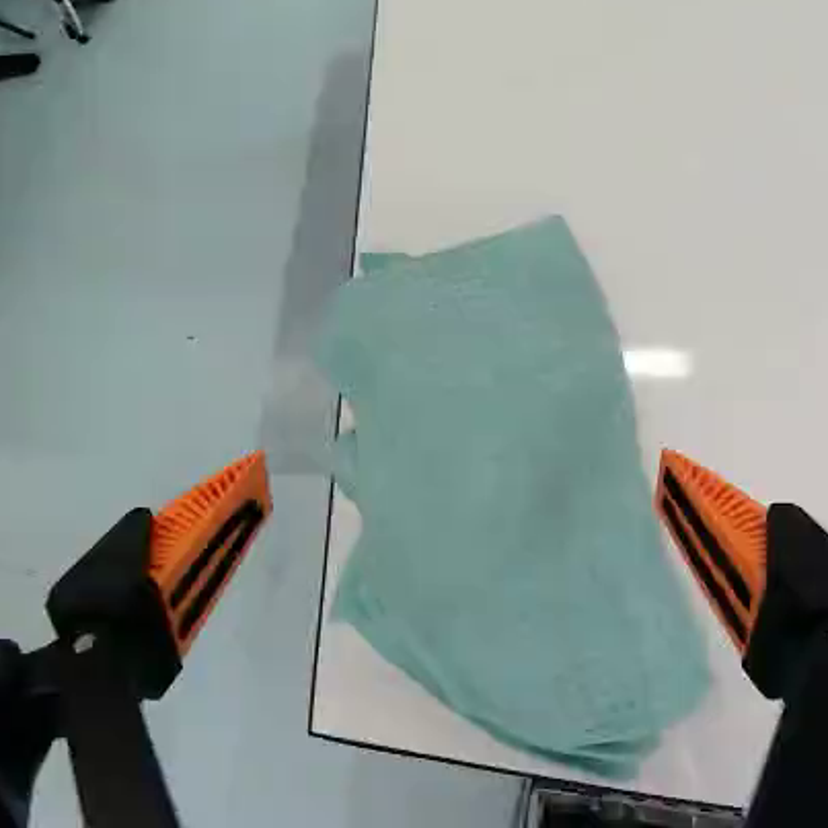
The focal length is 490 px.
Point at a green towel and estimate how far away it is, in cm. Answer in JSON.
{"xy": [508, 576], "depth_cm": 23.0}
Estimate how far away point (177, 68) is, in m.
1.553
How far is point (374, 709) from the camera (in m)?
0.245
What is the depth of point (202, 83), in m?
1.506
